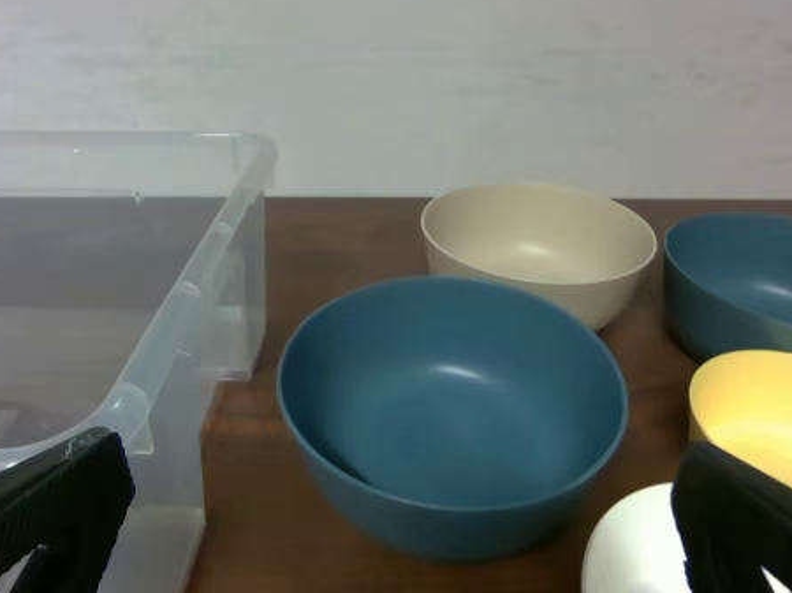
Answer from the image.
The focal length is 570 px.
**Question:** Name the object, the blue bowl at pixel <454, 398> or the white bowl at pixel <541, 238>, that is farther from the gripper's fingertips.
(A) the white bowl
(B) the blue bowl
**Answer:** (A)

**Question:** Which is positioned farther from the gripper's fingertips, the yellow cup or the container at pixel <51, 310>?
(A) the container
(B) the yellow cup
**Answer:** (A)

